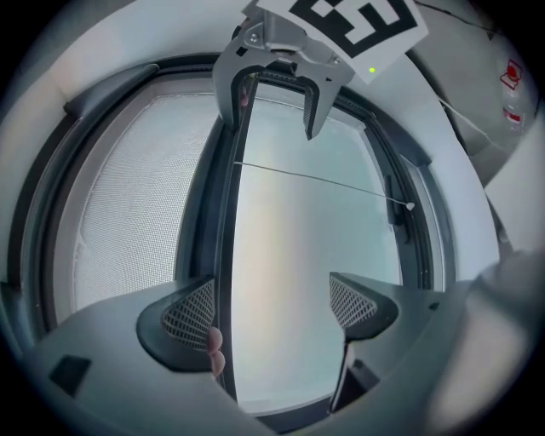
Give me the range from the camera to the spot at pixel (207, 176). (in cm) 9.8
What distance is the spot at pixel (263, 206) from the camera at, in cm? 20.4
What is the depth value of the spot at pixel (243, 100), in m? 0.127
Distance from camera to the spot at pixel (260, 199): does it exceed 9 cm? Yep
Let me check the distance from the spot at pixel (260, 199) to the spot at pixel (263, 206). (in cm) 1.3
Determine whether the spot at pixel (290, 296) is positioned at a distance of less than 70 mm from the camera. Nope
